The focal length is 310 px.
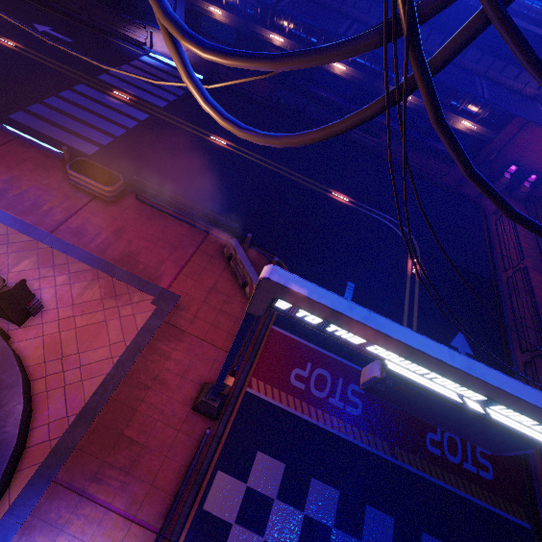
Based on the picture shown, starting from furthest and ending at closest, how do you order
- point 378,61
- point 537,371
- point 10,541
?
point 378,61 > point 537,371 > point 10,541

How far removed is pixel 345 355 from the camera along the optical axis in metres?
12.2

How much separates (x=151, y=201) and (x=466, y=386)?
13.4 meters

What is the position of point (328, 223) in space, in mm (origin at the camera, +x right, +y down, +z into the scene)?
(3059, -2571, 16562)

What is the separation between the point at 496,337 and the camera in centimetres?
1501

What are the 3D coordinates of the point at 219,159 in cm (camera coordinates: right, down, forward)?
(-292, -635, 1727)

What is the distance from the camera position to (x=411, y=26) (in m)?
2.74

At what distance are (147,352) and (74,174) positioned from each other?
824cm

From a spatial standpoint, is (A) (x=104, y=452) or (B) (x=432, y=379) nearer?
(B) (x=432, y=379)

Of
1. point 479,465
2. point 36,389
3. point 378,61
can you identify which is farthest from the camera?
point 378,61

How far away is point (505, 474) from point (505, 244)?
1385cm

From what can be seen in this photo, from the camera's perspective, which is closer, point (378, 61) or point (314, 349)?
point (314, 349)

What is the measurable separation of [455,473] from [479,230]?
15209mm

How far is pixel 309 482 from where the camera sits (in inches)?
370

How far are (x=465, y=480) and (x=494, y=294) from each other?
33.0 feet

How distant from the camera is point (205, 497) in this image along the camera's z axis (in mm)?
8511

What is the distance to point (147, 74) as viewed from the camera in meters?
20.5

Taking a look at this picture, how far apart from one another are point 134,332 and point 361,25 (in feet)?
73.2

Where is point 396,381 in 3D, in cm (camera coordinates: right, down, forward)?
(189, 166, 471)

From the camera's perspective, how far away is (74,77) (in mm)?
18087

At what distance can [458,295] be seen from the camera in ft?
52.6

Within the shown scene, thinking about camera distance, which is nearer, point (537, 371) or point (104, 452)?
point (104, 452)

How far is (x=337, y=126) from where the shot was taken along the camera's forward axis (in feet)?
14.1
